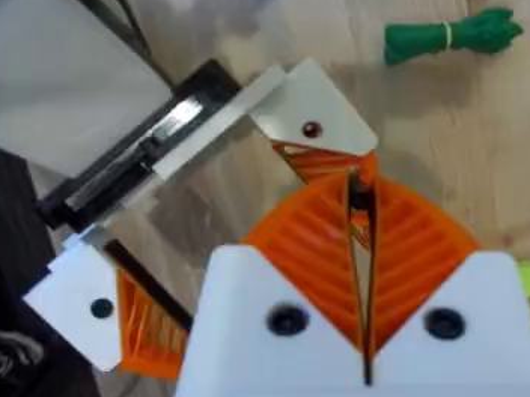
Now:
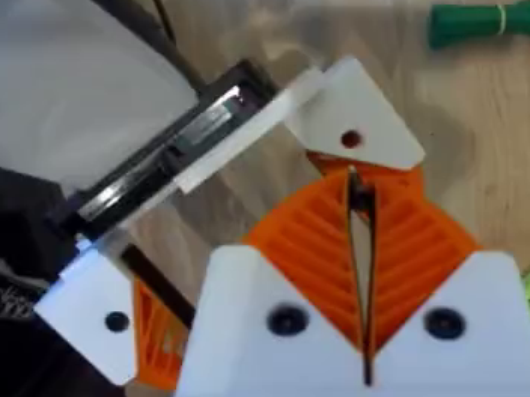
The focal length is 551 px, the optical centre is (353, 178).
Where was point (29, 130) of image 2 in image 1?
[25, 110]
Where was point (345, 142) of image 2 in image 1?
[306, 132]
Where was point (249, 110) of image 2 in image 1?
[218, 102]
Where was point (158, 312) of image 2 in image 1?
[141, 299]
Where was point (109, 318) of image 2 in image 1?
[94, 305]
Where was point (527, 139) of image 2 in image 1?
[481, 144]
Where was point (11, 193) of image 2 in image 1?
out of view
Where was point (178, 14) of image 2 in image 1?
[152, 43]
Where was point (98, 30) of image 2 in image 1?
[86, 21]
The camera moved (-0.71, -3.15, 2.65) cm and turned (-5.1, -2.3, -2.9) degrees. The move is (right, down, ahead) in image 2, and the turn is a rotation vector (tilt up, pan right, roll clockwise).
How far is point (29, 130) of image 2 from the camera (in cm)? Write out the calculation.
Match in image 1: (25, 110)
Lens distortion: small
With the camera's turn undone = (25, 110) rotated by (5.1, 2.3, 2.9) degrees = (54, 46)
Disparity in y = 46 - 130 = -84 px
Pixels from centre = 46 - 178 = -132 px
Depth = (focal length * move down - pixels from centre * move ahead) / disparity = (551 * (-3.15) - (-132) * 2.65) / (-84) = (-1735.65 - (-349.8)) / (-84) = -1385.85 / (-84) = 16.5 cm
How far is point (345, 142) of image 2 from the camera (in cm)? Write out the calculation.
Match in image 1: (306, 132)
Lens distortion: small
With the camera's turn undone = (306, 132) rotated by (5.1, 2.3, 2.9) degrees = (331, 81)
Disparity in y = 81 - 142 = -61 px
Pixels from centre = 81 - 178 = -97 px
Depth = (focal length * move down - pixels from centre * move ahead) / disparity = (551 * (-3.15) - (-97) * 2.65) / (-61) = (-1735.65 - (-257.05)) / (-61) = -1478.6 / (-61) = 24.2 cm
